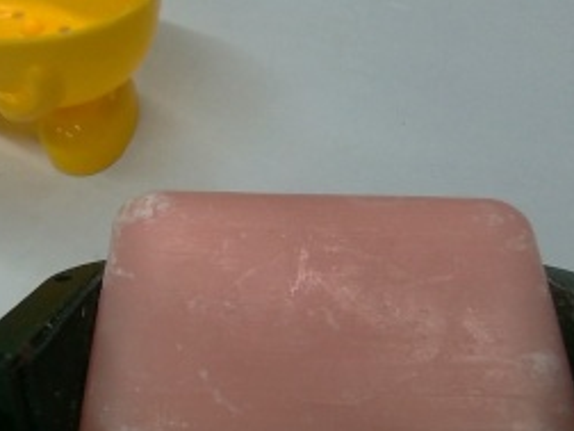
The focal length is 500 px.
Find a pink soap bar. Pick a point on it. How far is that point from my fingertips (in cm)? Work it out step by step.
Where the fingertips would meet: at (314, 300), depth ≈ 11.2 cm
Pink soap bar: at (331, 372), depth ≈ 7.3 cm
Ahead = object depth - fingertip depth = 7.3 - 11.2 = -3.9 cm
Right of the fingertips ≈ -0.1 cm
Down from the fingertips ≈ 0.8 cm
Distance = √(ahead² + right² + down²) = √((-3.9)² + (-0.1)² + 0.8²) = 4.0 cm
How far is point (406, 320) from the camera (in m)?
0.076
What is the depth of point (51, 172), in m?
0.171
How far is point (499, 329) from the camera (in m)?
0.076
